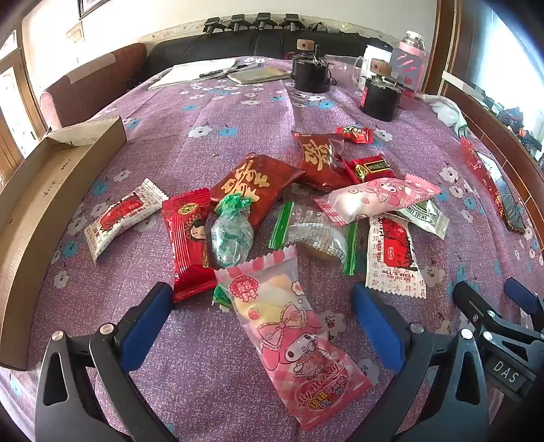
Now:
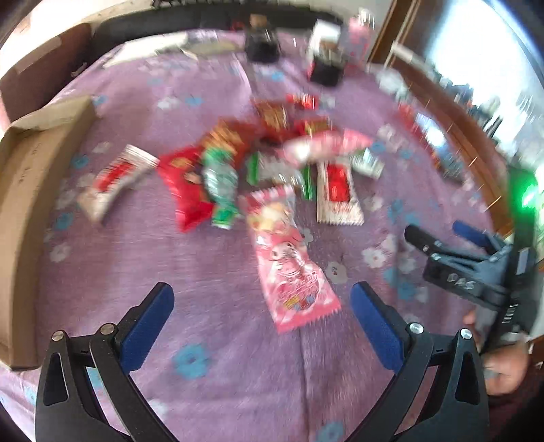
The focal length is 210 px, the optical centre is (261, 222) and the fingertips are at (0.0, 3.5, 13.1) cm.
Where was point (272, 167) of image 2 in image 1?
[307, 224]
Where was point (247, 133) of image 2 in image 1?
[280, 176]
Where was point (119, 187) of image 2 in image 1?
[120, 227]
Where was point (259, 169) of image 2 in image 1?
[287, 226]
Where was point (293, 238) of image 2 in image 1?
[312, 327]
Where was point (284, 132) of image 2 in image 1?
[330, 175]
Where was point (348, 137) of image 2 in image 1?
[410, 185]
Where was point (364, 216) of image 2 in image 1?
[425, 289]
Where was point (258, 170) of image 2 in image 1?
[286, 228]
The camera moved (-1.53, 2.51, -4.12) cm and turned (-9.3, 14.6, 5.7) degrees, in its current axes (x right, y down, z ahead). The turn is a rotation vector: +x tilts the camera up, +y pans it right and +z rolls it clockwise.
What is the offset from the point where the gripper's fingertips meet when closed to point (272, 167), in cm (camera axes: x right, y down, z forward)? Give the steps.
Match in image 1: (307, 224)
Lens distortion: small
Without the rotation = (307, 224) rotated by (9.3, -14.6, -5.7) degrees = (251, 188)
Shift in x = 251 - 272 = -21 px
Pixels from centre = 251 - 261 = -10 px
Depth = (focal length * move right - pixels from centre * move ahead) / shift = (210 * (-1.53) - (-10) * (-4.12)) / (-21) = (-321.3 - 41.2) / (-21) = -362.5 / (-21) = 17.3 cm
Right of the camera: about 0.9 cm
Down from the camera: about -4.7 cm
Offset = (right, down, depth) - fingertips = (0.9, -4.7, 17.3) - (0.0, 3.5, 13.1) = (0.9, -8.2, 4.2) cm
Would closing now pinch that exact spot? no
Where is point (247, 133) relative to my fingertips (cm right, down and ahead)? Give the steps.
Match in image 1: (280, 176)
Lens distortion: small
Without the rotation = (280, 176) rotated by (9.3, -14.6, -5.7) degrees = (219, 139)
Shift in x = 219 - 247 = -28 px
Pixels from centre = 219 - 261 = -42 px
Depth = (focal length * move right - pixels from centre * move ahead) / shift = (210 * (-1.53) - (-42) * (-4.12)) / (-28) = (-321.3 - 173.04) / (-28) = -494.34 / (-28) = 17.7 cm
Right of the camera: about -1.3 cm
Down from the camera: about -8.1 cm
Offset = (right, down, depth) - fingertips = (-1.3, -8.1, 17.7) - (0.0, 3.5, 13.1) = (-1.3, -11.6, 4.6) cm
Would closing now pinch that exact spot? no
